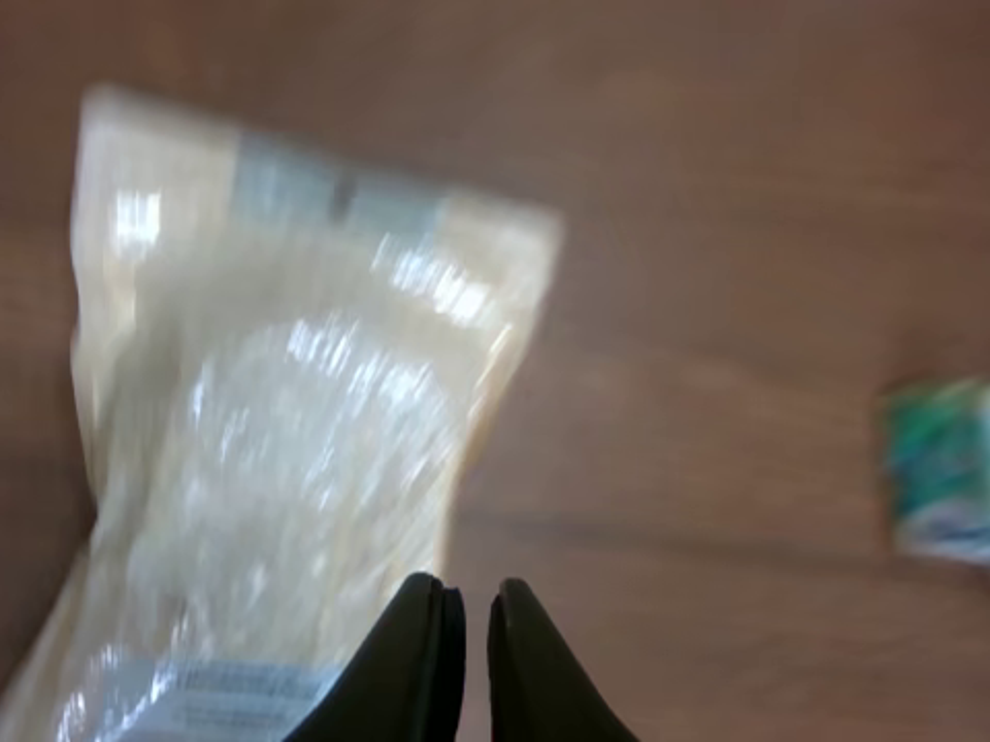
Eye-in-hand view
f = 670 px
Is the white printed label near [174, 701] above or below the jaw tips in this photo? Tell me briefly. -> The white printed label near [174, 701] appears below the jaw tips in the photo.
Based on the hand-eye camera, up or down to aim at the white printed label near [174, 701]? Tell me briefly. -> Down, toward the white printed label near [174, 701].
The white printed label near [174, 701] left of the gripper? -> yep
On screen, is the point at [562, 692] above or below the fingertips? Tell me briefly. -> The point at [562, 692] appears below the fingertips in the 2D image.
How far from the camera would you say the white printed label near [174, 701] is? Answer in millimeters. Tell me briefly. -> That's 191 mm.
